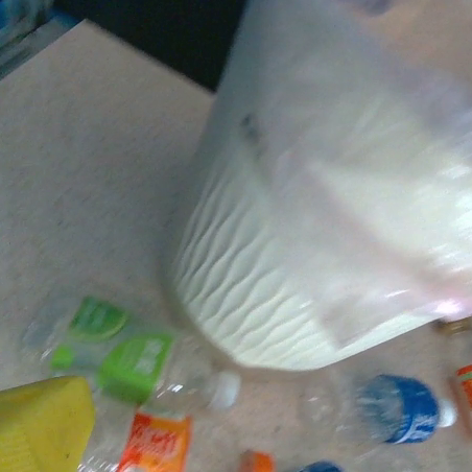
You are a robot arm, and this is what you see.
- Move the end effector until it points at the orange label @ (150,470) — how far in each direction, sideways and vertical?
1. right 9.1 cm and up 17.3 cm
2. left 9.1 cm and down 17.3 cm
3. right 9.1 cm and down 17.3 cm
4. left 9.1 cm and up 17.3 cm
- 2. left 9.1 cm and down 17.3 cm
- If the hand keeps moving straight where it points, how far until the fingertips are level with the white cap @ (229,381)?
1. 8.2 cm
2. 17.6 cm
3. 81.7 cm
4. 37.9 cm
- 2. 17.6 cm
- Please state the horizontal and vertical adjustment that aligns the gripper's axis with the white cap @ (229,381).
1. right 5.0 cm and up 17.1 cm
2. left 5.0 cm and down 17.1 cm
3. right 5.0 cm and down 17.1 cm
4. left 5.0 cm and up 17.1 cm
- 2. left 5.0 cm and down 17.1 cm
